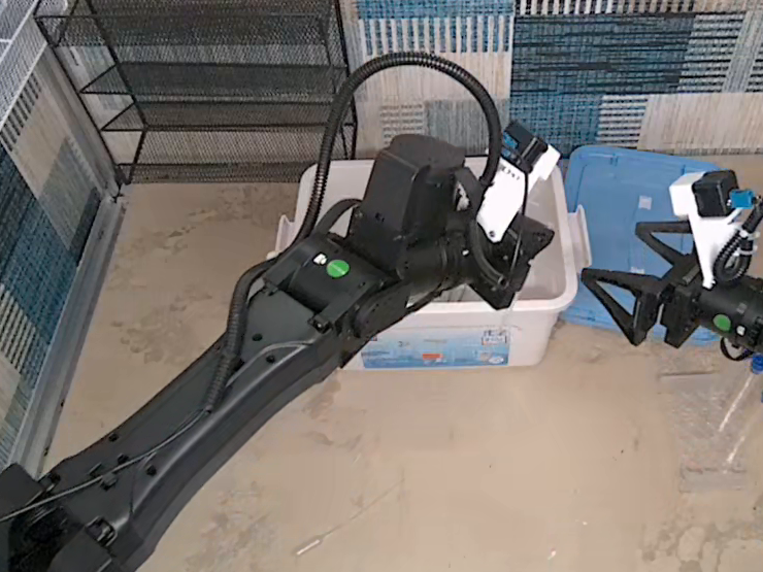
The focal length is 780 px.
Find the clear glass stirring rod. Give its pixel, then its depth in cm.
(316, 542), 86.1 cm
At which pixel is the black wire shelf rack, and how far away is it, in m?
(181, 60), 1.117 m
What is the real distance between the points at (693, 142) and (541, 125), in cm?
25.8
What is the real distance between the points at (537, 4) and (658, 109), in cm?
28.2
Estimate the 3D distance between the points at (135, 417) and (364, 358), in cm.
50.1
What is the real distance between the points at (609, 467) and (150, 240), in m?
0.716
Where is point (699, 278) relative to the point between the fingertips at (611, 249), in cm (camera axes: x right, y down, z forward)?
5.6, 2.3, -8.6
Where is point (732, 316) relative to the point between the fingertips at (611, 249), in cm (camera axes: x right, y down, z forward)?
8.2, 5.5, -9.0
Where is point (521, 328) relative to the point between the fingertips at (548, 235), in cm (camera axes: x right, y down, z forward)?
-1.1, 10.7, 17.4
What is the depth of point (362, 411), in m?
0.956
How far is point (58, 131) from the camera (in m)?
1.136
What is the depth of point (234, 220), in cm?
117.1
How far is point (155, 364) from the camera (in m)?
1.015
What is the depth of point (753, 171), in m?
1.252
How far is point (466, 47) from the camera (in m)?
1.124
